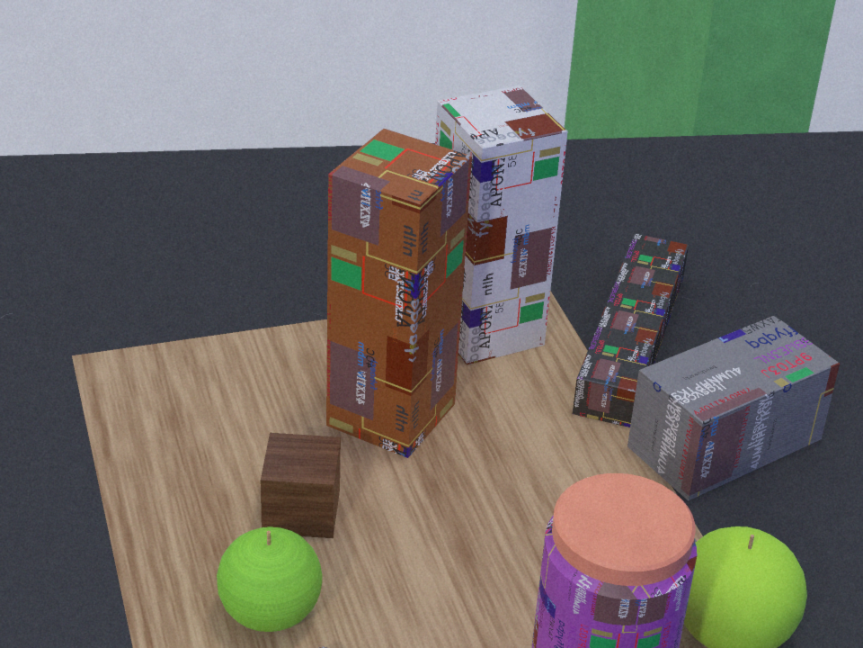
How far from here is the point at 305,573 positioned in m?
1.003

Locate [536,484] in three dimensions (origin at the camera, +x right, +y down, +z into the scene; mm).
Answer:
(75, 114, 1153)

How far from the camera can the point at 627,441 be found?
1.196m

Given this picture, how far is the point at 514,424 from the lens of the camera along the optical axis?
1206 mm

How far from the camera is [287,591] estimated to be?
99.4 centimetres

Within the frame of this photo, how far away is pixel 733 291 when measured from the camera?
1.360 m

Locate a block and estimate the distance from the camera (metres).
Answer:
(301, 483), 1.071 metres

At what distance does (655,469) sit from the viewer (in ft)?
3.830

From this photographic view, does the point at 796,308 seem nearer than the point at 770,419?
No

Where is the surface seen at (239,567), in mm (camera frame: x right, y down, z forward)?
(-118, 150, 998)

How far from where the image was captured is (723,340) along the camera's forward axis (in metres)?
1.179

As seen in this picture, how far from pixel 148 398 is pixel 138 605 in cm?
21.2

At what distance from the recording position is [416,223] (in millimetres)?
1050

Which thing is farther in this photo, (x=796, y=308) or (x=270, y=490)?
(x=796, y=308)

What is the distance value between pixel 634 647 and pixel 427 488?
271mm

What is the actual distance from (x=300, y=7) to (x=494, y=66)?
474 mm

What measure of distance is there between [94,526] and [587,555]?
0.381m
